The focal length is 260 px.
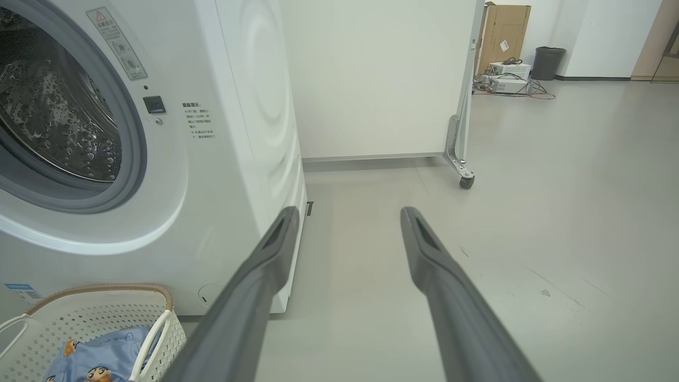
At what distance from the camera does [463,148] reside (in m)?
1.043

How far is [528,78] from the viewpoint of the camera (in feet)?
8.348

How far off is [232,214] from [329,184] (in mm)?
645

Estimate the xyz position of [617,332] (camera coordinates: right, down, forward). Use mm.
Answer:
(562, 291, 490)

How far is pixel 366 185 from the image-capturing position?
1.009m

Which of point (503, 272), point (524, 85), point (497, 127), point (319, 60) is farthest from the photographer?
point (524, 85)

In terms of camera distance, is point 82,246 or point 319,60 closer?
point 82,246

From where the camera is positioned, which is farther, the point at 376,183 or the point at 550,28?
the point at 550,28

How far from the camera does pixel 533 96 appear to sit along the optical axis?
200.8 cm

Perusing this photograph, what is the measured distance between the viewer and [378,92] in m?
0.917

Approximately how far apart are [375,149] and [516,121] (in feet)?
3.500

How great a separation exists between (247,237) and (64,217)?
316 mm

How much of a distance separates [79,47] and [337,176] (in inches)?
33.69

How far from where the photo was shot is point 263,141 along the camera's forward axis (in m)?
0.440

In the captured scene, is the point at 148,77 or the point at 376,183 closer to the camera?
the point at 148,77

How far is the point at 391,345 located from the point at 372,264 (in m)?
0.207

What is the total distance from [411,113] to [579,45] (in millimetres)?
2435

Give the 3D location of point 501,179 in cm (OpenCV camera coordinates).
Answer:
(63.1, -3.1, 100.5)

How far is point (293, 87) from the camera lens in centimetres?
90.5

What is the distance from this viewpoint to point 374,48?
836mm

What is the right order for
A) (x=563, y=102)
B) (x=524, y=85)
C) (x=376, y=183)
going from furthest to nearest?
1. (x=524, y=85)
2. (x=563, y=102)
3. (x=376, y=183)

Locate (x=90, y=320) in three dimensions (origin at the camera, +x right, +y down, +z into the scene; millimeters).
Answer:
(-482, 260, 489)

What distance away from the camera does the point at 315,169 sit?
113.7 centimetres
